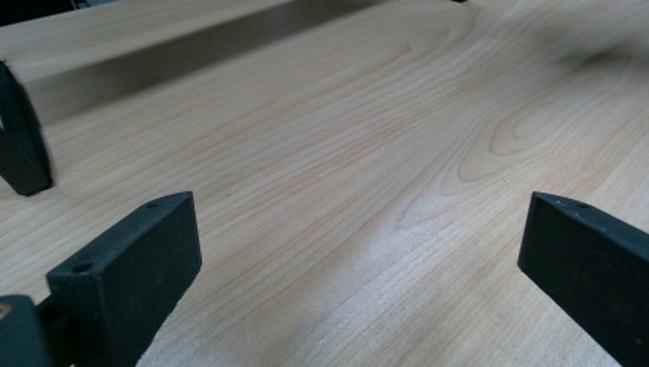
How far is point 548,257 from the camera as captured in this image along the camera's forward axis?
8.4 cm

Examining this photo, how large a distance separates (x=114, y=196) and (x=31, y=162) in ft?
0.203

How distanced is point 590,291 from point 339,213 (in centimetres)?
14.6

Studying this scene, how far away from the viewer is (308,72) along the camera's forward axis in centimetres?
34.8

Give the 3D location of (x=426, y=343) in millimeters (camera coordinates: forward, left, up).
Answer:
(153, -47, -74)

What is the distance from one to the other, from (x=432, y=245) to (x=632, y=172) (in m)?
0.159

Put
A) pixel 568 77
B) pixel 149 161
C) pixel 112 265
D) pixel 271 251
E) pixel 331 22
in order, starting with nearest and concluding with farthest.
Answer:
pixel 112 265, pixel 271 251, pixel 149 161, pixel 568 77, pixel 331 22

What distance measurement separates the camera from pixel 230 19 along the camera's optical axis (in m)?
0.478

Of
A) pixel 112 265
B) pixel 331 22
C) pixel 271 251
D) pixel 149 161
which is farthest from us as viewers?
pixel 331 22

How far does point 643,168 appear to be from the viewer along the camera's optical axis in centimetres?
22.7

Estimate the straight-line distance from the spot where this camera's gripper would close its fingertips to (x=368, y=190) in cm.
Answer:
11.2

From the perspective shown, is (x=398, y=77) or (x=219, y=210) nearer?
(x=219, y=210)

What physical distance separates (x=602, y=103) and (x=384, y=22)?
26.8cm

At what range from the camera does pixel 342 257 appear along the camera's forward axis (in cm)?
18.7

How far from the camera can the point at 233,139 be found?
10.62 inches

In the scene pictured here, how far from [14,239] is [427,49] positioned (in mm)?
401

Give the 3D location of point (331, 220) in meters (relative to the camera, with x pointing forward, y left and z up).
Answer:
(0.207, -0.004, -0.023)

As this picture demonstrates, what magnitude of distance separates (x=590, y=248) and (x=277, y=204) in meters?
0.171

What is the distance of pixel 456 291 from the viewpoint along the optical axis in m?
0.170

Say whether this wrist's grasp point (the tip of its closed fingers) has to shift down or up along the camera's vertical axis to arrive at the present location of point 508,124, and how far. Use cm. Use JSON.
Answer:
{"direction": "up", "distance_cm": 5.6}

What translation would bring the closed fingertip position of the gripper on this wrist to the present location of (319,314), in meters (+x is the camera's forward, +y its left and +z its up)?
(0.051, 0.012, -0.057)

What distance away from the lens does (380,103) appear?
30.1cm

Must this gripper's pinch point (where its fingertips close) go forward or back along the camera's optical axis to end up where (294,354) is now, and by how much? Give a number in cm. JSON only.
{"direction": "forward", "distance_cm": 3.8}

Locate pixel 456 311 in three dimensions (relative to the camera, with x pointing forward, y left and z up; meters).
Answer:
(0.163, -0.065, -0.063)

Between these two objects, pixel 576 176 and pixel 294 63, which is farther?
pixel 294 63

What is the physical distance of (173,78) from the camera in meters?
0.351

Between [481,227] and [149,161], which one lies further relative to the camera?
[149,161]
